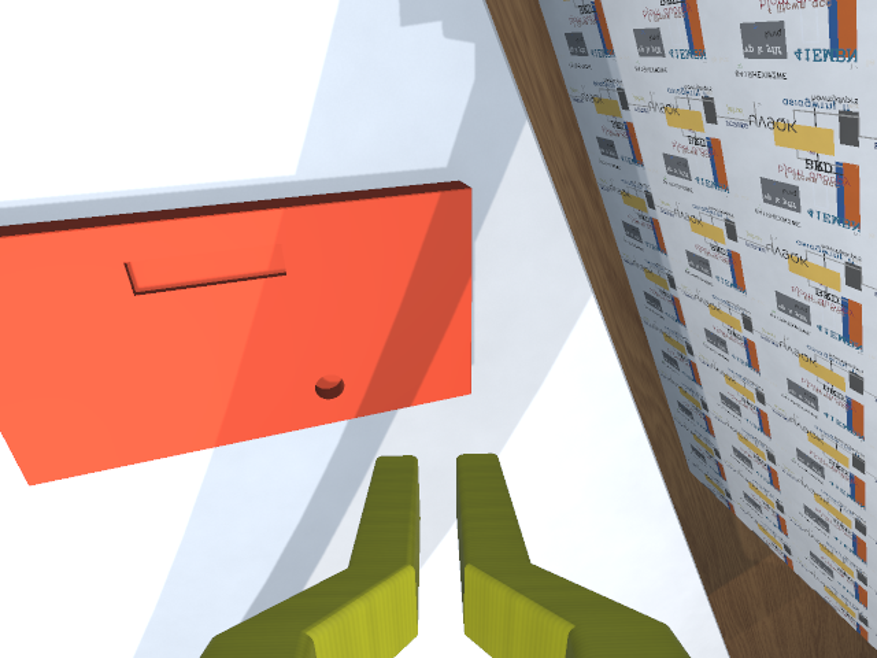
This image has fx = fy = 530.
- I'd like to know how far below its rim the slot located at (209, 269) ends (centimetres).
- 0.4 cm.
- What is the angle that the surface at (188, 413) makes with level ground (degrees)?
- 0 deg.
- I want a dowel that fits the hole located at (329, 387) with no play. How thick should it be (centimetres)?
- 1.4 cm.
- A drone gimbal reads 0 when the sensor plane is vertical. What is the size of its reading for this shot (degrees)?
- 58 deg.
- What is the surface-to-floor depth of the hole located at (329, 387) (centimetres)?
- 0.9 cm.
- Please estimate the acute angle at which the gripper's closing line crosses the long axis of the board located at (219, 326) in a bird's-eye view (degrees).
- 1 deg.
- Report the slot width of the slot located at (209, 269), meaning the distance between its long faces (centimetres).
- 1.4 cm.
